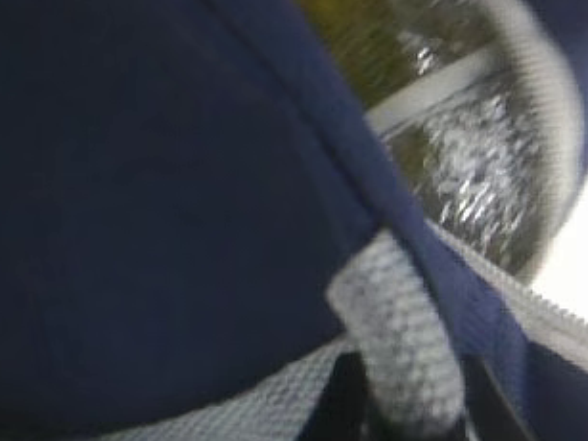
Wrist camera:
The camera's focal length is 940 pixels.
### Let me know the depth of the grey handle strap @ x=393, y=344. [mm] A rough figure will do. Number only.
99

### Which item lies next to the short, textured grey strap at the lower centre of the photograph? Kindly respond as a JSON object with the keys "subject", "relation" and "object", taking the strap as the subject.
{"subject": "textured grey strap", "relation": "next to", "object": "dark blue fabric"}

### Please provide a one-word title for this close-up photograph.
Fabric

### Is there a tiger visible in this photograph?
No, there is not.

